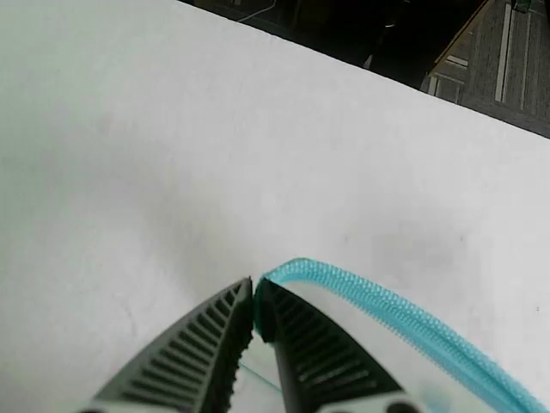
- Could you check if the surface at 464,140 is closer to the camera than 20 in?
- yes
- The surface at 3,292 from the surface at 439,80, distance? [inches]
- Roughly 53.1 in.
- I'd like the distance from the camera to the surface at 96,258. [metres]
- 0.292 m.
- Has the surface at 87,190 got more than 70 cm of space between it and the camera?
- no
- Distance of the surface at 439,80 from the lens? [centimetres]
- Maybe 129.6 cm.
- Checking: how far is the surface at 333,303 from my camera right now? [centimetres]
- It's about 27.6 cm away.
